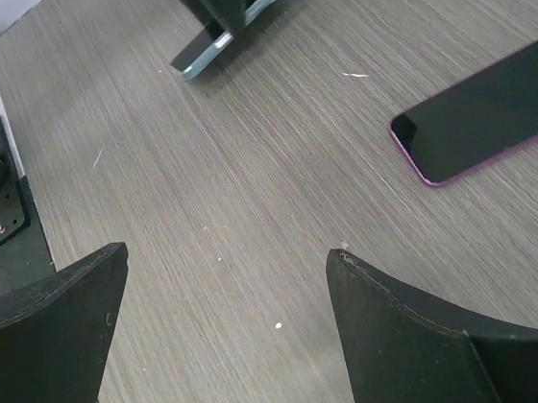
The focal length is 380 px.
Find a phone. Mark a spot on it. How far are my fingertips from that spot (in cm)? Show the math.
Where the fingertips would meet: pixel (224, 257), depth ≈ 14.9 cm
Phone: pixel (462, 130), depth ≈ 29.5 cm
Ahead = object depth - fingertip depth = 29.5 - 14.9 = 14.6 cm
Right of the fingertips ≈ 18.5 cm
Down from the fingertips ≈ -8.3 cm
Distance = √(ahead² + right² + down²) = √(14.6² + 18.5² + (-8.3)²) = 25.0 cm
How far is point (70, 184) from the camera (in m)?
0.441
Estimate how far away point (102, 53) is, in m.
0.481
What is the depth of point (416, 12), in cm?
34.3
